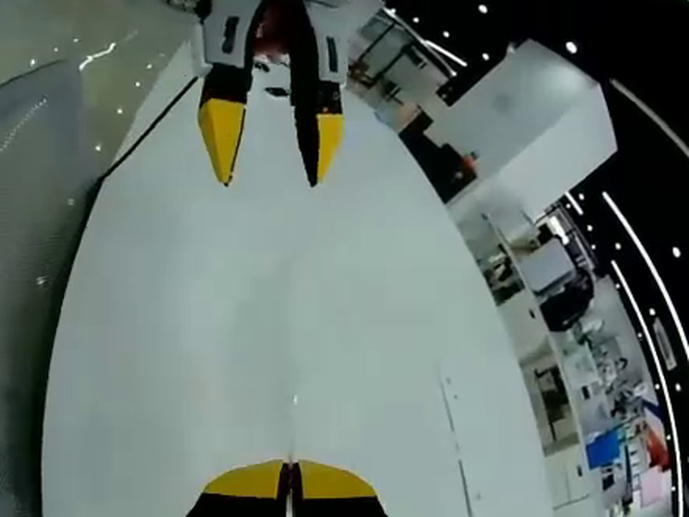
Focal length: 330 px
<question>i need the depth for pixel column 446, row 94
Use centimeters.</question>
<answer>328.5 centimeters</answer>
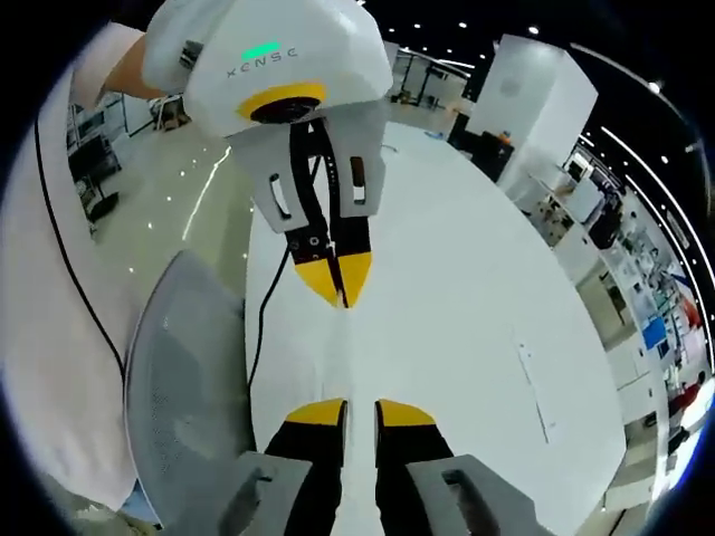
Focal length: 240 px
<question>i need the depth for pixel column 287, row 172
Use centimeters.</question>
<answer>11.2 centimeters</answer>
